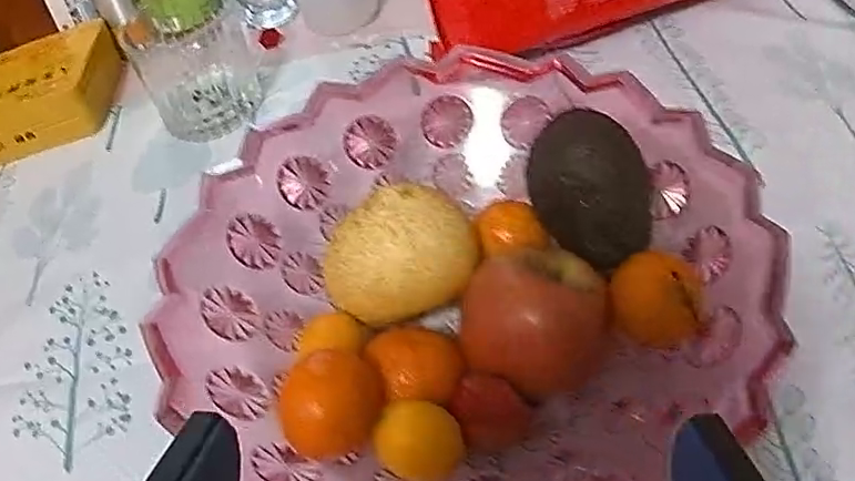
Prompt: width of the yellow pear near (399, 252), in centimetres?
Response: 7.1 centimetres

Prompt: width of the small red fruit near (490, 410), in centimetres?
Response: 3.3 centimetres

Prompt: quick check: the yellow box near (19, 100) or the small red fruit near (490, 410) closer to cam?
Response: the small red fruit

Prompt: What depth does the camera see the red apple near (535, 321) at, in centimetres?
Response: 27.3 centimetres

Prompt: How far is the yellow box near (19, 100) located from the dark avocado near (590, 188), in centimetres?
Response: 42.9 centimetres

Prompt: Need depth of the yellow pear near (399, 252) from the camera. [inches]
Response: 11.4 inches

